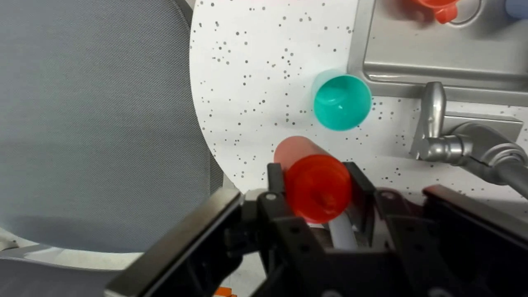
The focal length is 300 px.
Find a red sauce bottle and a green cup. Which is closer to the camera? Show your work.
Red sauce bottle: at (318, 195), depth ≈ 15.2 cm
Green cup: at (342, 103), depth ≈ 25.4 cm
Depths: 15.2 < 25.4
Answer: red sauce bottle
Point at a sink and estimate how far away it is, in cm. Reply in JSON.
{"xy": [361, 37], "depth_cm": 28.6}
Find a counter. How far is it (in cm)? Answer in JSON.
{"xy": [264, 49], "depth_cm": 30.6}
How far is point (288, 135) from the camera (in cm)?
33.8
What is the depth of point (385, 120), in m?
0.319
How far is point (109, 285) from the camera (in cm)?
8.0
